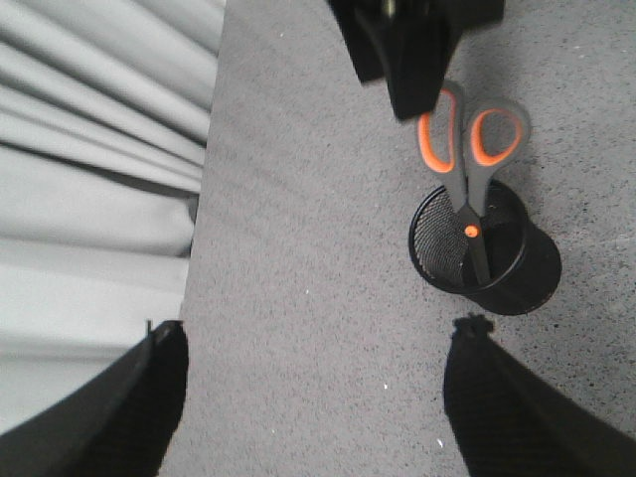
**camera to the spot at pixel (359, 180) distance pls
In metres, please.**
0.560 m, roughly.

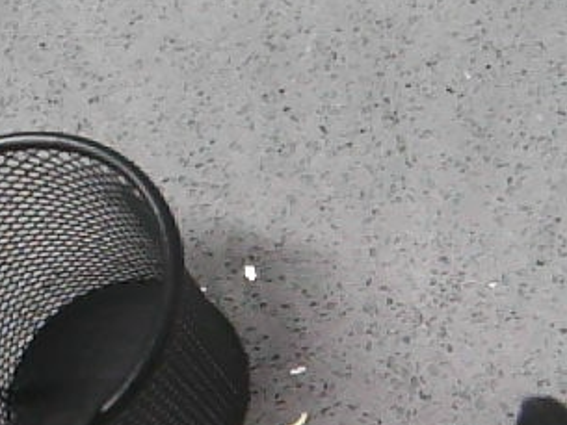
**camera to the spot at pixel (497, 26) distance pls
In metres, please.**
0.349 m, roughly.

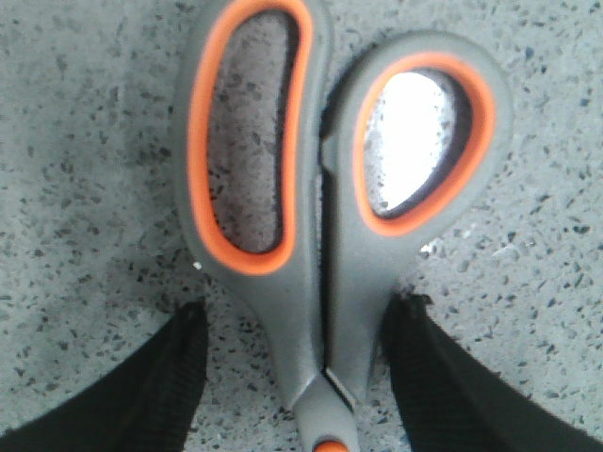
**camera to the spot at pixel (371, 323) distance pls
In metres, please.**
0.122 m, roughly.

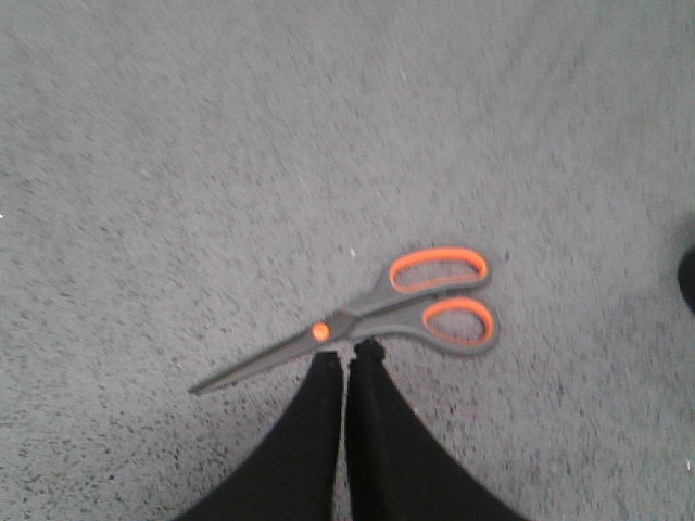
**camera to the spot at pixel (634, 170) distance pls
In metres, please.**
0.423 m, roughly.

